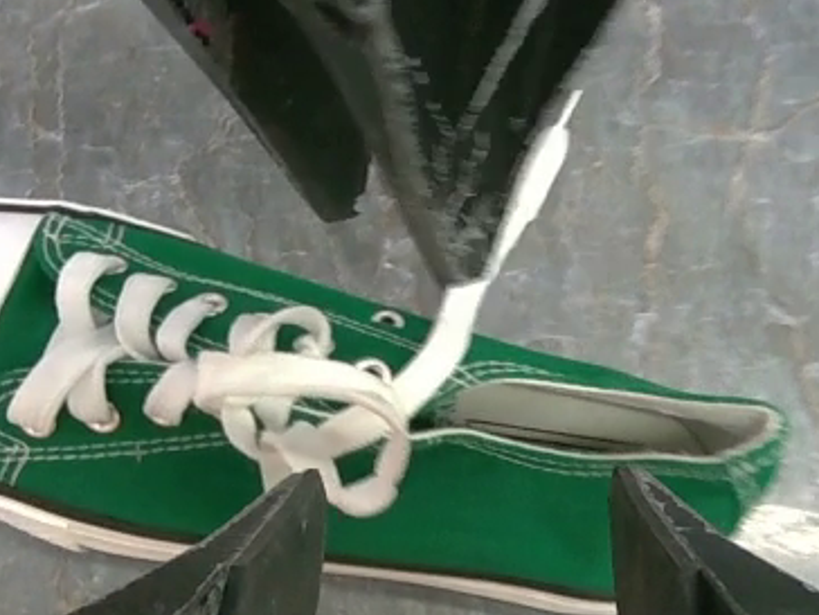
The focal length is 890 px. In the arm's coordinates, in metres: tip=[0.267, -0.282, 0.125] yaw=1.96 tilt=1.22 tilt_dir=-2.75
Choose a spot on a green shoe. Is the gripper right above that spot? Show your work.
Green shoe: pixel (55, 357)
Spot straight below the gripper: (473, 560)
Offset right in the image ~ -0.103 m
Offset up in the image ~ 0.047 m
Image right, in the arm's axes = (cos(yaw), sin(yaw)) = (cos(1.96), sin(1.96)) = (-0.379, 0.925)
Image up, in the arm's axes = (-sin(yaw), cos(yaw)) = (-0.925, -0.379)
Move = offset right * image right + offset up * image up = -0.103 * (-0.379, 0.925) + 0.047 * (-0.925, -0.379) = (-0.004, -0.113) m
Target = tip + move = (0.267, -0.282) + (-0.004, -0.113) = (0.263, -0.395) m
Length of the move = sqrt((-0.004)**2 + (-0.113)**2) = 0.113 m
Lined up (within 0.02 m)? 0.113 >= 0.02, so no
